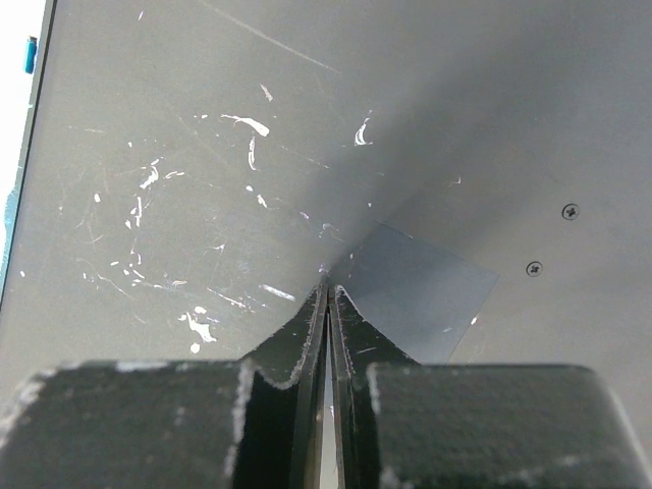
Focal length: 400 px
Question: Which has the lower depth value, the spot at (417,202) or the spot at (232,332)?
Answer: the spot at (417,202)

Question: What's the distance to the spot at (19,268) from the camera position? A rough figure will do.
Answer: The depth is 0.14 meters.

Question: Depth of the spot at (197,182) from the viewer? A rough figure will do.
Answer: Estimated at 0.14 meters.

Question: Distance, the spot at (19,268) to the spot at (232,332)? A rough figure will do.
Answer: Estimated: 0.08 meters.

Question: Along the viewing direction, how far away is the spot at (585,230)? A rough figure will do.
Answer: Maybe 0.13 meters.

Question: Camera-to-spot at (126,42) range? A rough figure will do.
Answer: Close to 0.12 meters.

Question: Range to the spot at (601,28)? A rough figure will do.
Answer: Maybe 0.12 meters.

